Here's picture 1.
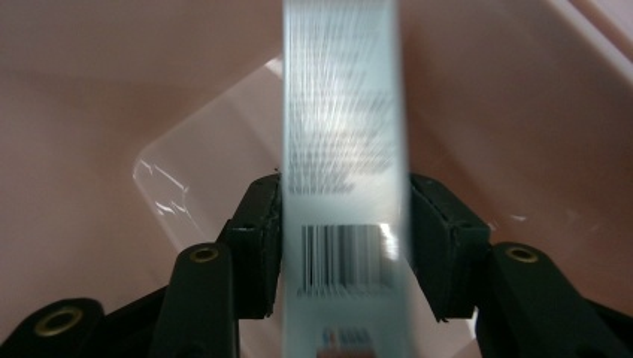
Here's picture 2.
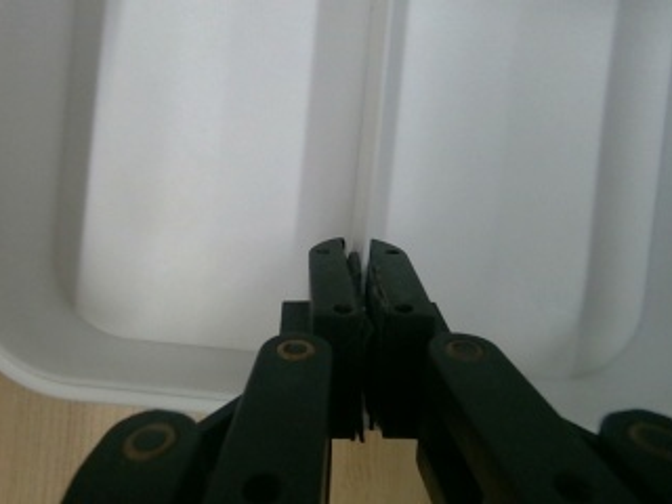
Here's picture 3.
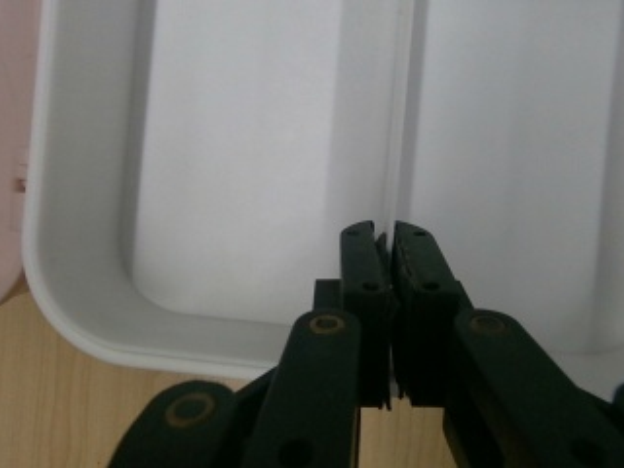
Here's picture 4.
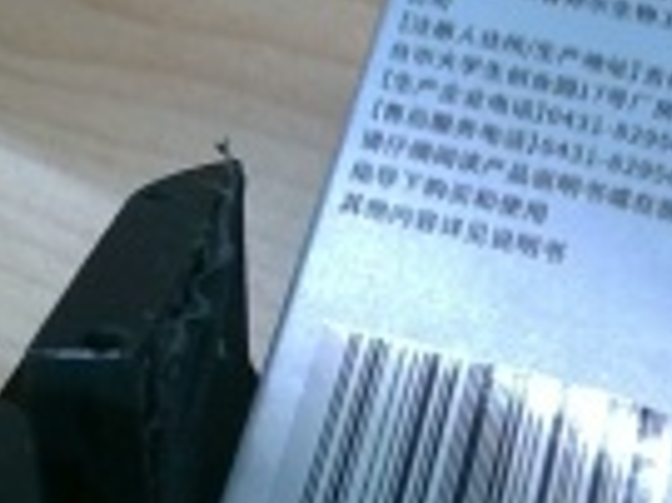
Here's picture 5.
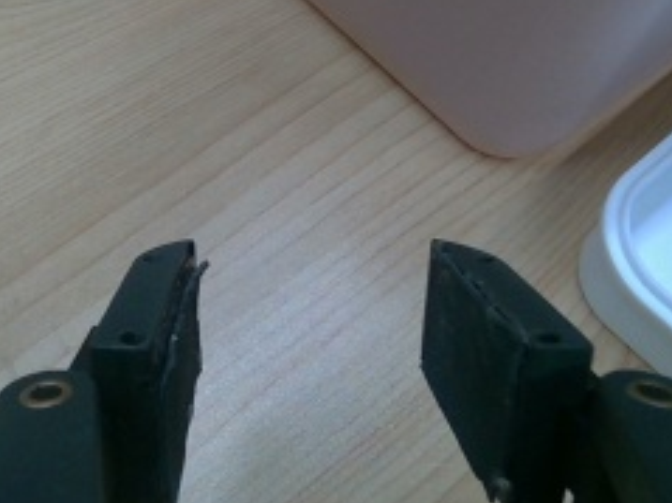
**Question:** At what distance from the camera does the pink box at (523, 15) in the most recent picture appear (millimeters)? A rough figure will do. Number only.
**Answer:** 159

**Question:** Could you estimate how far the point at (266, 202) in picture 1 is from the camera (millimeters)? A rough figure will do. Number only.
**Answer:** 82

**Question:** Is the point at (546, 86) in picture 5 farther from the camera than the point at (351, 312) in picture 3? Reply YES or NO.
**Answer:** YES

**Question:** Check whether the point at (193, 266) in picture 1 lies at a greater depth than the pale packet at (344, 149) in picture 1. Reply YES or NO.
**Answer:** NO

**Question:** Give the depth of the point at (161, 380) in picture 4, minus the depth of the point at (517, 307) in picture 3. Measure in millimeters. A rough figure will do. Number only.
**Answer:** -106

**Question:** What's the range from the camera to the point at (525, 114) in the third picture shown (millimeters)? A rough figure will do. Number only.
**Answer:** 178

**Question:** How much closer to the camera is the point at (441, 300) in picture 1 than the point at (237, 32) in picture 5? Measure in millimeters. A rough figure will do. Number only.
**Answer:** 142

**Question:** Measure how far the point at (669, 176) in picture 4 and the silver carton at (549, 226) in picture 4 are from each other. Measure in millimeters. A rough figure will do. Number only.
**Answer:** 10

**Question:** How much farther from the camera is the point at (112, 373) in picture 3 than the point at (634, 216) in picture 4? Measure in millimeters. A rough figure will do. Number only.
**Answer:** 159

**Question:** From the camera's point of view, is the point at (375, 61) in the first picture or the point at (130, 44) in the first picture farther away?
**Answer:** point at (130, 44) in the first picture

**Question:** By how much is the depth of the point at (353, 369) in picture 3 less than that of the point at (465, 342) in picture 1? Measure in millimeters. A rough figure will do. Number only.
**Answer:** 116

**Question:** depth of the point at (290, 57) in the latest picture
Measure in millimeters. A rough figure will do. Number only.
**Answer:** 214

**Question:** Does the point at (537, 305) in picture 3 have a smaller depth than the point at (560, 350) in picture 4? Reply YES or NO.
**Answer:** NO

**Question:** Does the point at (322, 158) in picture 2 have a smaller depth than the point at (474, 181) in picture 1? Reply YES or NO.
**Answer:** YES

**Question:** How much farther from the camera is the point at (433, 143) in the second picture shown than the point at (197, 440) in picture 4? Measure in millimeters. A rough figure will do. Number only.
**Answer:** 76

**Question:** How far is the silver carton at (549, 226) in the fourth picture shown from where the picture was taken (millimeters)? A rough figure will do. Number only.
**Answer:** 83

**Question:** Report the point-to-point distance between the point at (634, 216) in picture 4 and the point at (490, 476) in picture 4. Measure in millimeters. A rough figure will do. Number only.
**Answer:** 23

